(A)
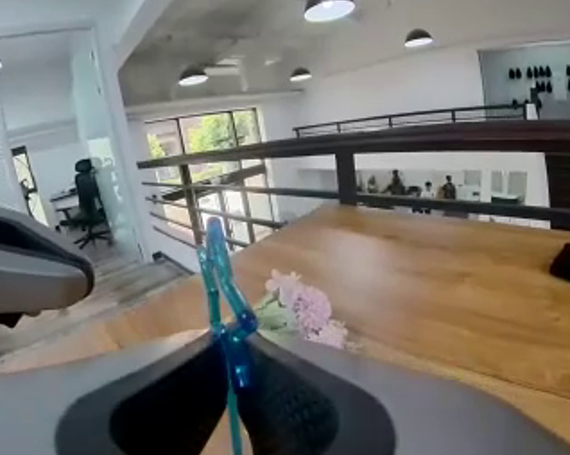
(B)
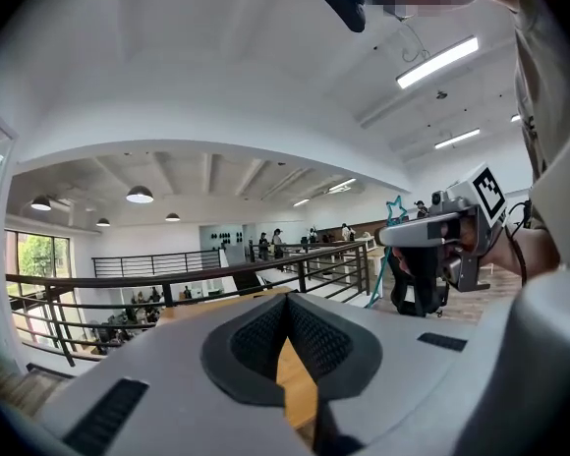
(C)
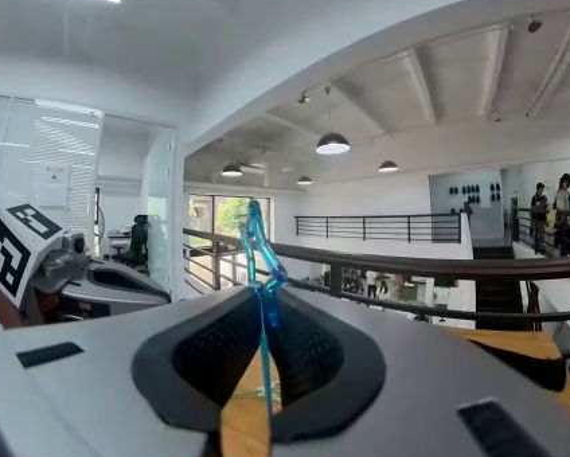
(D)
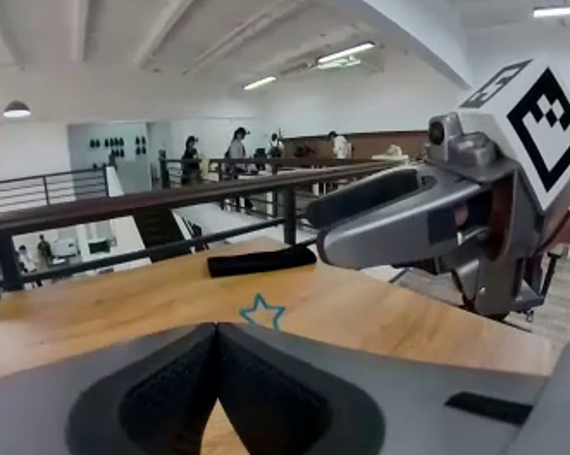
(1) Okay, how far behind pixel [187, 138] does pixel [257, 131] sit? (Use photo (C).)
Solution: 8.9 ft.
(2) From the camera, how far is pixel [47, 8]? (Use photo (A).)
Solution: 4.1 ft.
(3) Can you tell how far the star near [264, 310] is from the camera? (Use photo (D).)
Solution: 2.0 ft.
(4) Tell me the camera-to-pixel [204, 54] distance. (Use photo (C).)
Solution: 6.3 ft.
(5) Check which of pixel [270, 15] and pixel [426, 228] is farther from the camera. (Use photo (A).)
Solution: Pixel [270, 15].
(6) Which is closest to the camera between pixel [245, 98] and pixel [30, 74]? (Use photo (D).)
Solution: Pixel [30, 74].
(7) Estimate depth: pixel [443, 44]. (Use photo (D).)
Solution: 8.5 ft.
